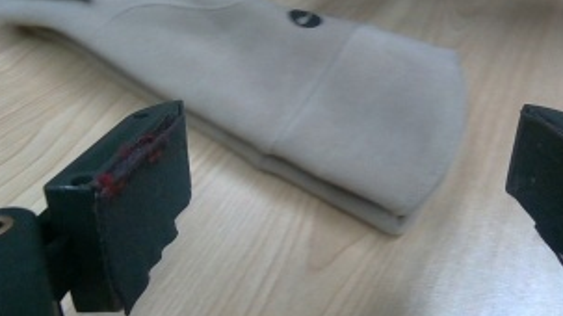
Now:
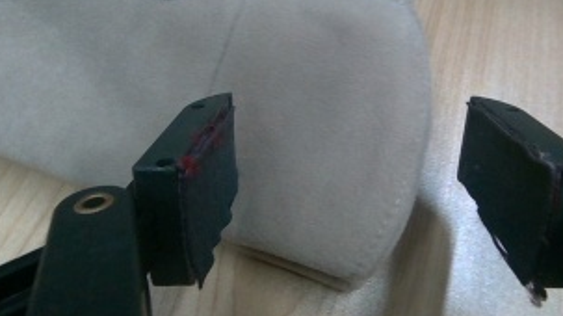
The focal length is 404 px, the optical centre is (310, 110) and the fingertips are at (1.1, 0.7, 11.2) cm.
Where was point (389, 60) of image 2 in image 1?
[437, 84]
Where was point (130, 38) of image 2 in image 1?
[274, 47]
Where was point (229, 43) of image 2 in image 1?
[336, 58]
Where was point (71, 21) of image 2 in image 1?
[238, 31]
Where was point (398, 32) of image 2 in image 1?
[446, 70]
